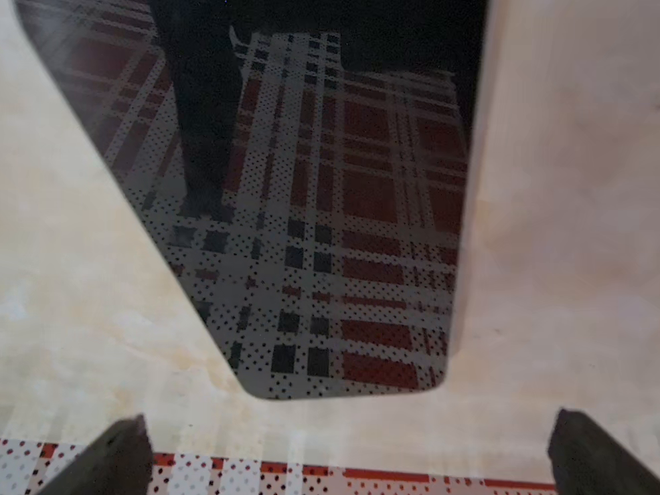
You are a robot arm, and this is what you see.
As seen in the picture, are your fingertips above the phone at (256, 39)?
no
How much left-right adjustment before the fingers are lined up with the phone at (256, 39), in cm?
1.5 centimeters left
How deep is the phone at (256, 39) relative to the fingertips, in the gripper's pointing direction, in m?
0.016 meters
